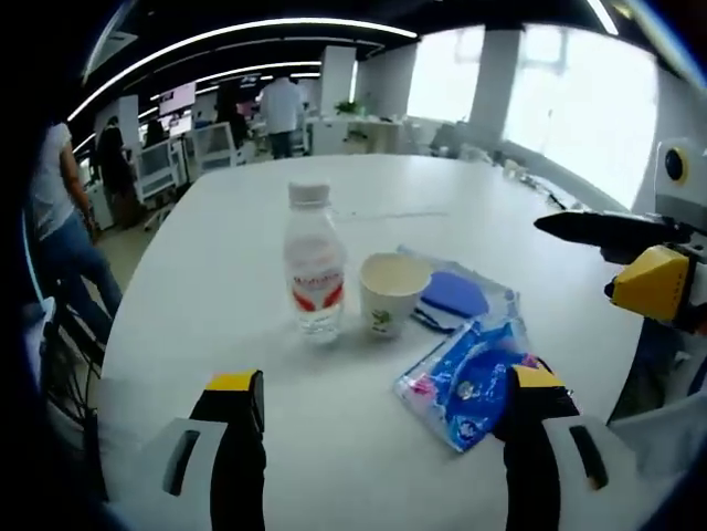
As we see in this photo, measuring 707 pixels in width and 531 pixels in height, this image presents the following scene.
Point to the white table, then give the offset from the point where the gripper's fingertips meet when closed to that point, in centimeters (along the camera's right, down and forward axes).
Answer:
[221,288], offset (-23.0, -2.9, 17.2)

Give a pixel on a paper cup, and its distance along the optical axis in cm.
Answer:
(392,290), 23.3 cm

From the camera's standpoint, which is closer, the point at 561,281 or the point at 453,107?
the point at 561,281

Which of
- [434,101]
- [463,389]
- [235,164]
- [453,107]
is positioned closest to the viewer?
[463,389]

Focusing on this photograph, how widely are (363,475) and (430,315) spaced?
207mm

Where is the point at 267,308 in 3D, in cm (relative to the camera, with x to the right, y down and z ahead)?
(-14.3, 4.5, 28.4)

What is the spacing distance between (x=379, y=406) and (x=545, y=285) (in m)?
0.388

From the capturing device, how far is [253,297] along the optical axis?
295 mm

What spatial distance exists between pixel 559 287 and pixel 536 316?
5.70 inches

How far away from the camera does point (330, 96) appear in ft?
12.912

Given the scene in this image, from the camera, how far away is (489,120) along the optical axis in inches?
84.56

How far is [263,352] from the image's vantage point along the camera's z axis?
235 mm

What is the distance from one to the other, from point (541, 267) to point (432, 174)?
557mm

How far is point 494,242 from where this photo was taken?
0.474 meters

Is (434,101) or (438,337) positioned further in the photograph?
(434,101)

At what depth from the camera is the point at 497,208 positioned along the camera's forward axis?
64.7 centimetres

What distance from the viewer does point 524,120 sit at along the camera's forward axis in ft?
5.832

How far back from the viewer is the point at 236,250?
0.367 meters

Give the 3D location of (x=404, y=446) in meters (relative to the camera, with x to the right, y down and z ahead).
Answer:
(0.027, 0.161, 0.176)

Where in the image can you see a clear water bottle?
(314, 271)

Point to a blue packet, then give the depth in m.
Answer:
[470, 382], 0.203 m
